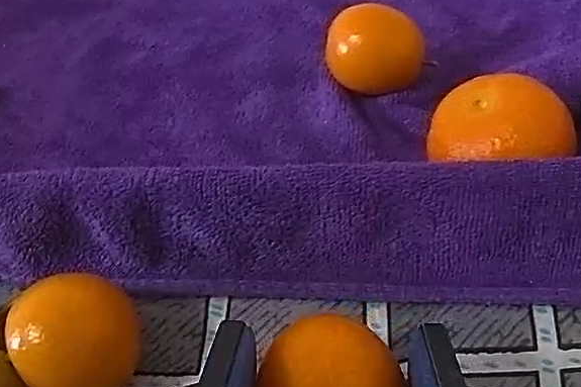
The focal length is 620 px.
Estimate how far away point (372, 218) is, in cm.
14.5
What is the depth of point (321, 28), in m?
0.246
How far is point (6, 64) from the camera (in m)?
0.265
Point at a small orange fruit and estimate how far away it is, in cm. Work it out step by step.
Position in the image: (373, 43)
Opposite edges: (325, 49), (424, 49)
Apparent size = 424 - 325 = 99 px
Physical size ≈ 3.3 cm
Depth = focal length * physical size / apparent size = 620 * 3.3 / 99 = 20.7 cm
